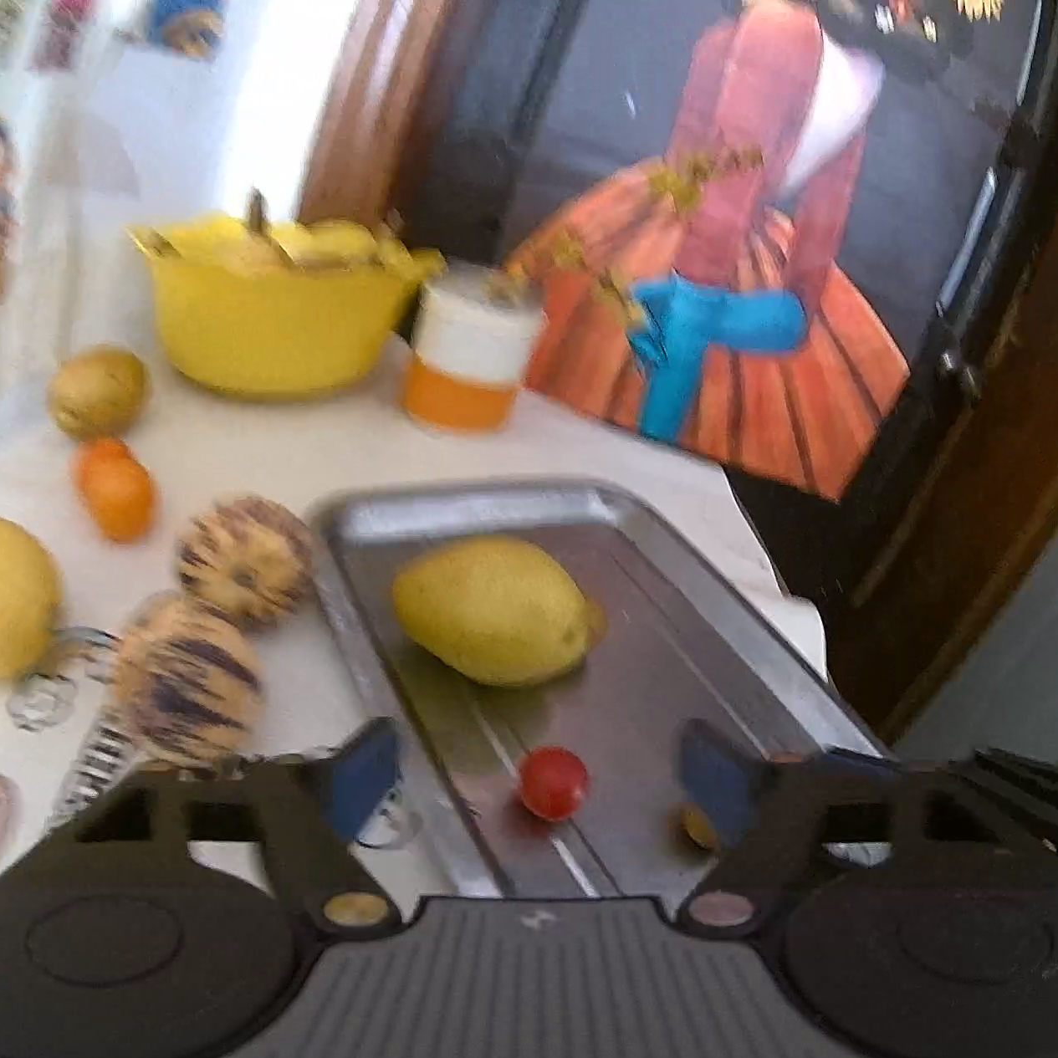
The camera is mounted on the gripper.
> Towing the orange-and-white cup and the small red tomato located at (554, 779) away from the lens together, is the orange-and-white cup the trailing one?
no
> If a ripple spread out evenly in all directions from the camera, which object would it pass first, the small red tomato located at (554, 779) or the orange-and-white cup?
the small red tomato
